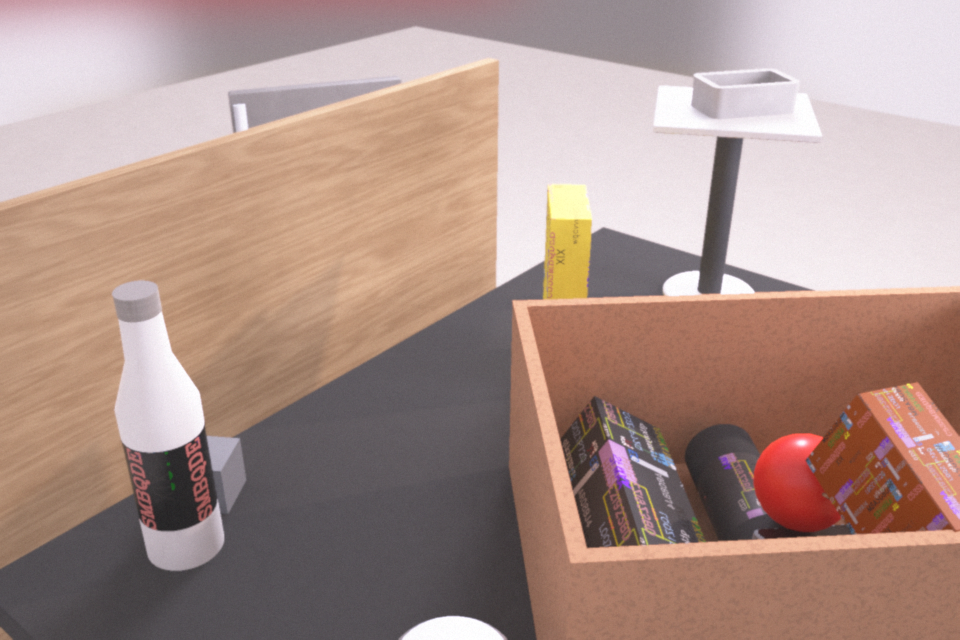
Question: I need the actual distance from the box at <891, 464> to pixel <875, 125>, not the on-screen one.
[1] 4705 millimeters
[2] 7532 millimeters
[3] 12060 millimeters
[4] 19308 millimeters
Answer: 1

Question: How far from the camera would you say the box at <891, 464> is?
[1] 557 millimeters
[2] 1095 millimeters
[3] 2154 millimeters
[4] 283 millimeters
Answer: 1

Question: which is deeper the bottle at <164, 438> or pixel <458, 97>
[1] pixel <458, 97>
[2] the bottle at <164, 438>
Answer: 1

Question: Give the 3D distance separating the bottle at <164, 438> and the tray at <744, 96>.
[1] 310 millimeters
[2] 674 millimeters
Answer: 2

